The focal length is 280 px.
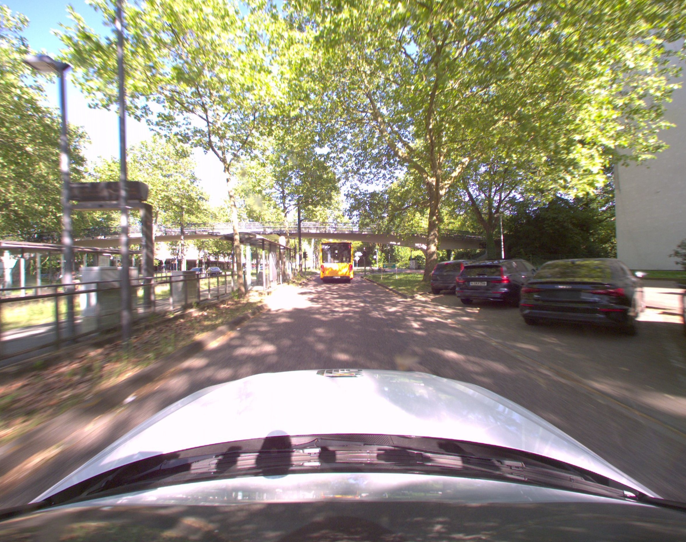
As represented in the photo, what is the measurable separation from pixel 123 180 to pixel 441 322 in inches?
280

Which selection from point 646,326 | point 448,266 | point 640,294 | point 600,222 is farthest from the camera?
point 600,222

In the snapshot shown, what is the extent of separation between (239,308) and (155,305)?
102 inches

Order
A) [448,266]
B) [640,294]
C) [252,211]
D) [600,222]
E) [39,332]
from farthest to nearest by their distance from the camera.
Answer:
[252,211] > [600,222] > [448,266] > [640,294] > [39,332]

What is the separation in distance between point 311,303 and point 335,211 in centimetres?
3634

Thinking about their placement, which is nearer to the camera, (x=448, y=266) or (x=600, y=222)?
(x=448, y=266)

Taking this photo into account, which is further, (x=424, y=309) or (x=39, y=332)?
(x=424, y=309)

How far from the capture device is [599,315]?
5.07 meters

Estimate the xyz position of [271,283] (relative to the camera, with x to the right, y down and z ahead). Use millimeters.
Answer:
(-3688, 623, 14337)

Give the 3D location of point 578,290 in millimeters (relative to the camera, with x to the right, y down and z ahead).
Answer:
(4352, 349, 5331)

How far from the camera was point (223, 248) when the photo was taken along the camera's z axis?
74.6 metres

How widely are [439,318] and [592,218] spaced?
31.7 metres

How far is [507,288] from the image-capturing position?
26.9ft

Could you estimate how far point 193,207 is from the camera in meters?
27.8

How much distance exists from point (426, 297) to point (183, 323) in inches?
349

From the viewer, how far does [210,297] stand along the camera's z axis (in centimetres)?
907

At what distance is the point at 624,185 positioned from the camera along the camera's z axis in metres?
17.6

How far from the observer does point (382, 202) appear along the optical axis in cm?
2428

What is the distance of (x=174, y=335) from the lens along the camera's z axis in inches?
215

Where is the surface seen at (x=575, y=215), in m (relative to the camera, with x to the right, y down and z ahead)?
(24.67, -5.85, 30.35)

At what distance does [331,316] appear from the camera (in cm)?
802

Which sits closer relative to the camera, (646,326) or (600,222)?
(646,326)

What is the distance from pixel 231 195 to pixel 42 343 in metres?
7.80
